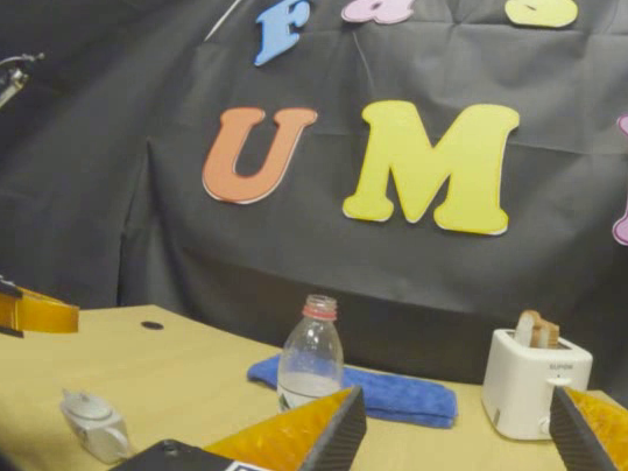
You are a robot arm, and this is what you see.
Compute the depth of the spot at pixel [577, 161] in camera coordinates. [centimetres] Round it. Digits only.
60
Compute the depth of the spot at pixel [425, 92] in camera coordinates. [centimetres] Round it. Digits only.
82
Compute the depth of the spot at pixel [260, 20] in camera coordinates. [centimetres] Round it. Digits only.
125
Compute the depth of the spot at pixel [406, 238] in camera coordinates. [centimetres] Round it. Digits only.
79
Compute the depth of the spot at pixel [221, 430] in camera coordinates. [centimetres] Round it. Digits only.
43
Compute the depth of the spot at pixel [467, 323] in camera coordinates. [centimetres] Round it. Digits only.
70
